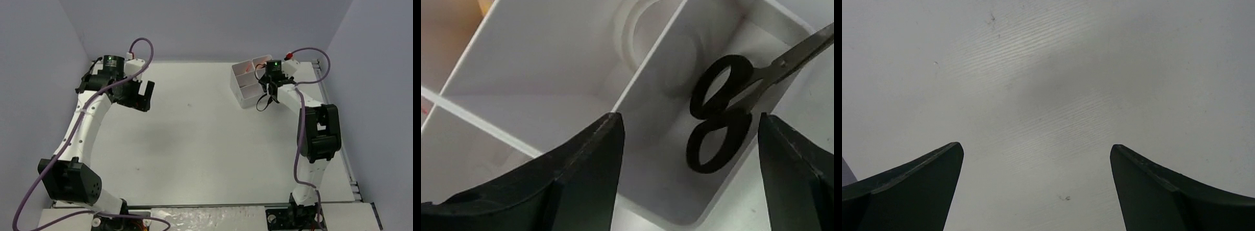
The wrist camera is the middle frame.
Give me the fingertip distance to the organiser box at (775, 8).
53 mm
